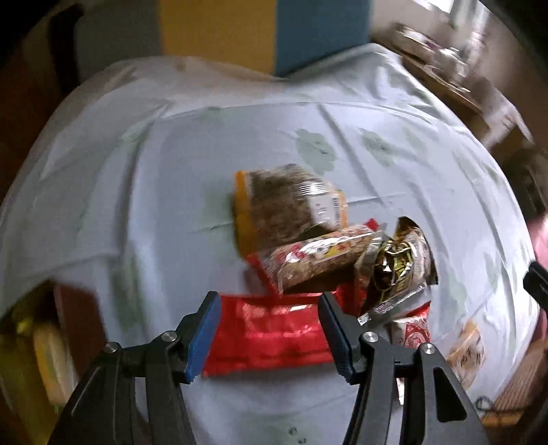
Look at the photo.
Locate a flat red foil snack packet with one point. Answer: (267, 339)
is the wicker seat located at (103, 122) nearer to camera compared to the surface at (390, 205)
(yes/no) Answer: I can't answer that: there isn't a wicker seat in the photo.
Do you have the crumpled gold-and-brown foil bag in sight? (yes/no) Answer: yes
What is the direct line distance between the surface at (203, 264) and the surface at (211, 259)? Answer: Somewhere around 0.3 inches.
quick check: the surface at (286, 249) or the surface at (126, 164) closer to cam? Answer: The nearer one is the surface at (286, 249).
